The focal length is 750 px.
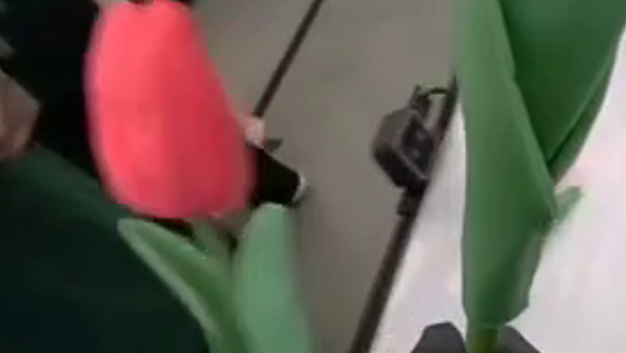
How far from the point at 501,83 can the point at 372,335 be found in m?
0.45

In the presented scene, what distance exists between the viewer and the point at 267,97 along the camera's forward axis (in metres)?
2.62

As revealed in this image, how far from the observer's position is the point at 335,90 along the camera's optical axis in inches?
93.44

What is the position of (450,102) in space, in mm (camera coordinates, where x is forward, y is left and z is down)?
(630, -118, -62)

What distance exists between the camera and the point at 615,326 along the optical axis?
403 mm

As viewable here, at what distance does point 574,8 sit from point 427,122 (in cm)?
52.0

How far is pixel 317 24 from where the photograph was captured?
277.7cm

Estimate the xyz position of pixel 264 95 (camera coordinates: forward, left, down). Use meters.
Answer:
(2.644, 0.155, -0.275)

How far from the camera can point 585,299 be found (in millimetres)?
427

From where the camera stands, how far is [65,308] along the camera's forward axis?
0.69 metres

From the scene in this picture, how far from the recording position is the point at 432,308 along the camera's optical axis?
19.42 inches

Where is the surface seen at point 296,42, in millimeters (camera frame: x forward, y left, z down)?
(2789, 47, -482)

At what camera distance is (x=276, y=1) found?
10.370 ft

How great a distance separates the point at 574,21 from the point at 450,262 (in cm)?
44.5

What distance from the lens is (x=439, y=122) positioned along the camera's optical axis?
603 mm
